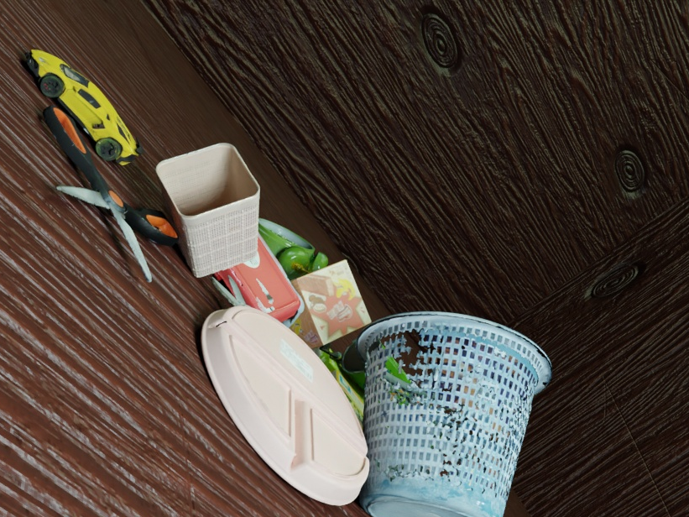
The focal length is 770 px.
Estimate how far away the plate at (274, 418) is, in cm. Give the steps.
Edges: (216, 310), (357, 497)
Physical size ~ 23.0 cm
Apparent size = sqrt((357 - 216)**2 + (497 - 310)**2) = 234 px
Distance = focal length * physical size / apparent size = 770 * 23.0 / 234 = 75.7 cm
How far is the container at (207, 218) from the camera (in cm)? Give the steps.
Edges: (196, 150), (234, 266)
Physical size ~ 13.4 cm
Apparent size = sqrt((234 - 196)**2 + (266 - 150)**2) = 122 px
Distance = focal length * physical size / apparent size = 770 * 13.4 / 122 = 84.6 cm
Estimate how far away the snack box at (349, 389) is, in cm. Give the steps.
Edges: (315, 349), (363, 426)
Physical size ~ 13.7 cm
Apparent size = sqrt((363 - 315)**2 + (426 - 349)**2) = 91 px
Distance = focal length * physical size / apparent size = 770 * 13.7 / 91 = 115.9 cm
